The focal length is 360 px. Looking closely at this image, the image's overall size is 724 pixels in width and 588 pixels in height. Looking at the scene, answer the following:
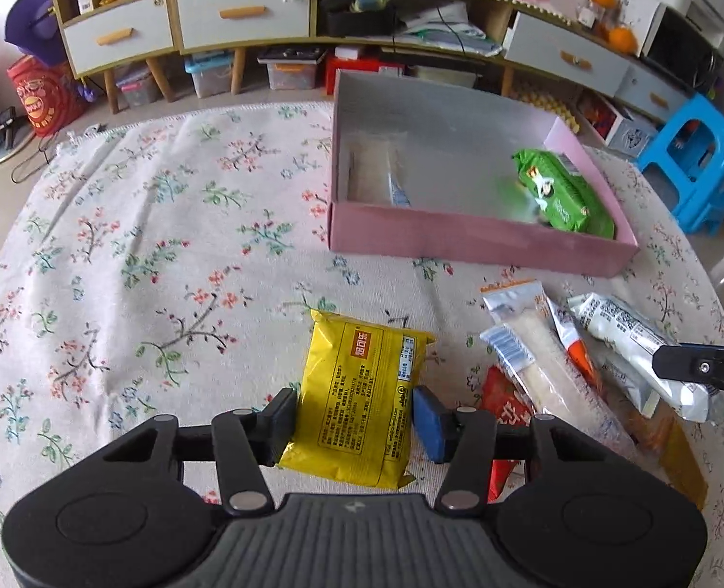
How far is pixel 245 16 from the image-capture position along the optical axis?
26.93 inches

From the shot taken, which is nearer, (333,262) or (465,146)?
(333,262)

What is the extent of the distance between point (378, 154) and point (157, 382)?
0.722ft

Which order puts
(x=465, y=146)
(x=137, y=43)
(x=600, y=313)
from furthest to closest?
(x=137, y=43) → (x=465, y=146) → (x=600, y=313)

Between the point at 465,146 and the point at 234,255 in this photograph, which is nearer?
the point at 234,255

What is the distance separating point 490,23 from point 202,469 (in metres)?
1.196

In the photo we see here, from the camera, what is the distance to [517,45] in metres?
0.759

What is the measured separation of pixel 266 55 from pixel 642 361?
1.055 m

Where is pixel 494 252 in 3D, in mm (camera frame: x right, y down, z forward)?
(88, -28, 229)

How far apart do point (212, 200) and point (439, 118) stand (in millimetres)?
232

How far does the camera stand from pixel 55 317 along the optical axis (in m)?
0.180

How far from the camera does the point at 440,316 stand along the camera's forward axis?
214 mm

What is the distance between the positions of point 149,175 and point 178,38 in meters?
0.803

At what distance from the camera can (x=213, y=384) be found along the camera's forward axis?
17.6cm

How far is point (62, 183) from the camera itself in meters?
0.248

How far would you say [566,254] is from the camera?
0.225 meters

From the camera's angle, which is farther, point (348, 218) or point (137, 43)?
point (137, 43)

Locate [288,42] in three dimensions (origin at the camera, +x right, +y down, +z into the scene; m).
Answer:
(-0.200, -0.709, 0.818)

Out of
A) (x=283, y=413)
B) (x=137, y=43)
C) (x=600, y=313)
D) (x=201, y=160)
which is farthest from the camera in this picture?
(x=137, y=43)

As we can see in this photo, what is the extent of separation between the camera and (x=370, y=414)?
137 millimetres

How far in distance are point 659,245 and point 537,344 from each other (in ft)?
0.899

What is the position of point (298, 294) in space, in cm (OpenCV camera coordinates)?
(-3.7, 0.0, 21.0)

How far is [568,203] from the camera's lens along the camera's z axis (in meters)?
0.244
